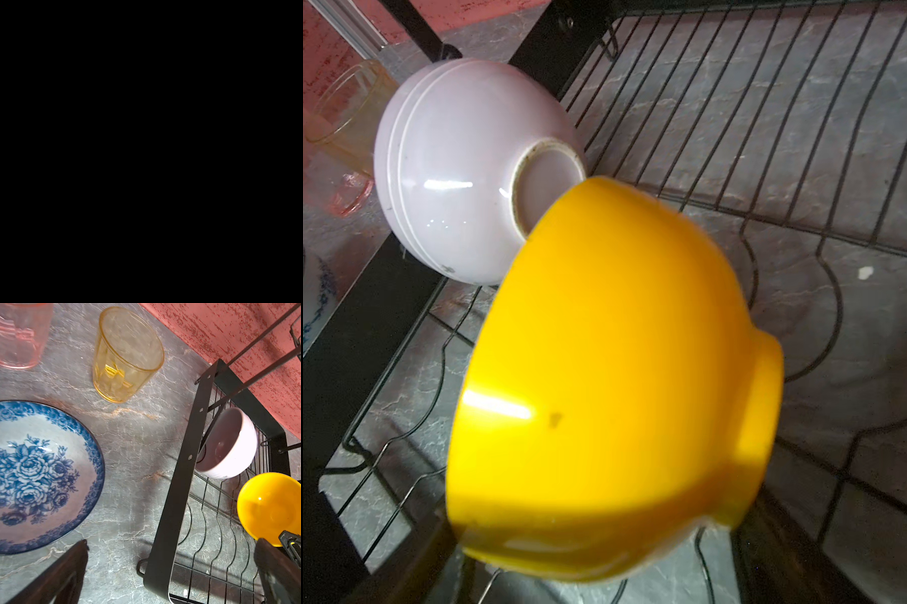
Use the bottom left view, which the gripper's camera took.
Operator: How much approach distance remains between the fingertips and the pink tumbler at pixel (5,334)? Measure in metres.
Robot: 0.126 metres forward.
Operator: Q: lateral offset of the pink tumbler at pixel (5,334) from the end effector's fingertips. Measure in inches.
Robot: About 5.9 inches left.
